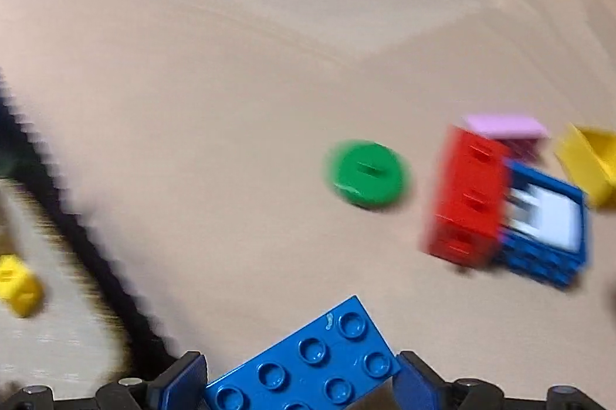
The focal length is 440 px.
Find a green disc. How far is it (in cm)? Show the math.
Position in the image: (369, 174)
Edge pixels: (330, 170), (405, 180)
Apparent span = √((405 - 330)² + (180 - 170)²) = 76 px
True span ≈ 4.6 cm
Distance from the camera = focal length · true span / apparent span = 440 · 4.6 / 76 = 26.6 cm
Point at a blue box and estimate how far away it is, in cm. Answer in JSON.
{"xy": [336, 359], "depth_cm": 13.6}
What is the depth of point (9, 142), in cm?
38.2
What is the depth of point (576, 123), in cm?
33.7
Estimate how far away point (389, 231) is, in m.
0.254
